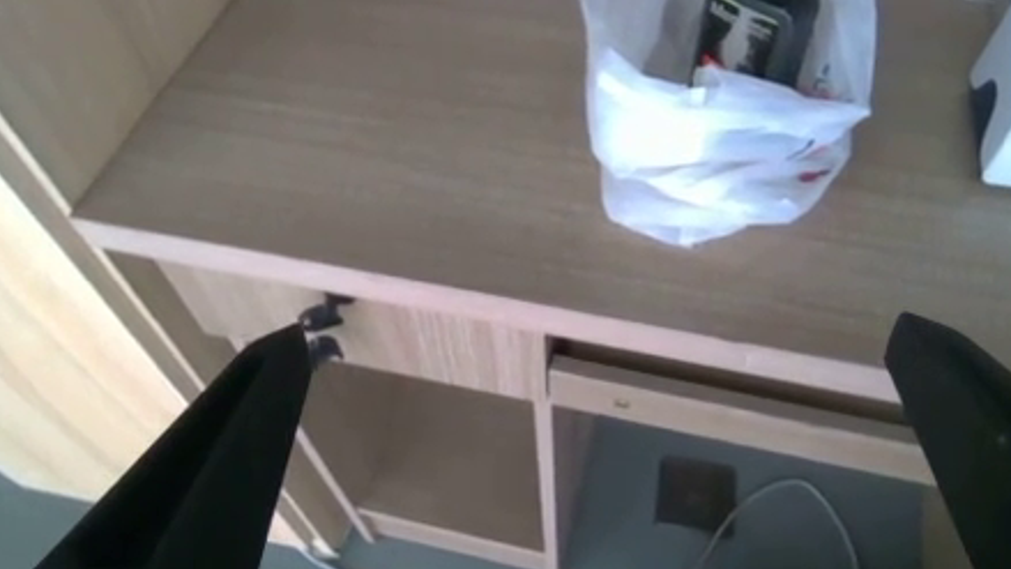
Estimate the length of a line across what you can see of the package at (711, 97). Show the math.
Actual size ≈ 15.2 cm
Endpoints: (588, 97), (869, 97)
Apparent size = 869 - 588 = 281 px
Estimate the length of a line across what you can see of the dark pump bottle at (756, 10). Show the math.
Actual size ≈ 5.8 cm
Endpoints: (708, 1), (814, 22)
Apparent size = √((814 - 708)² + (22 - 1)²) = 108 px
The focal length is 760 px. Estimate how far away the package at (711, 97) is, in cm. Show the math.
Depth = focal length × actual size / apparent size = 760 × 15.2 / 281 = 41.1 cm
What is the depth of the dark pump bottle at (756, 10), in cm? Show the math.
Depth = focal length × actual size / apparent size = 760 × 5.8 / 108 = 40.8 cm
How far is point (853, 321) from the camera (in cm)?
41.5
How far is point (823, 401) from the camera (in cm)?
49.5
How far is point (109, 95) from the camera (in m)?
0.47
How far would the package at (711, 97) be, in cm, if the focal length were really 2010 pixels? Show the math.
Depth = focal length × actual size / apparent size = 2010 × 15.2 / 281 = 108.7 cm
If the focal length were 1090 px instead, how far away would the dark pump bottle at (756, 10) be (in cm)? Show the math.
Depth = focal length × actual size / apparent size = 1090 × 5.8 / 108 = 58.5 cm
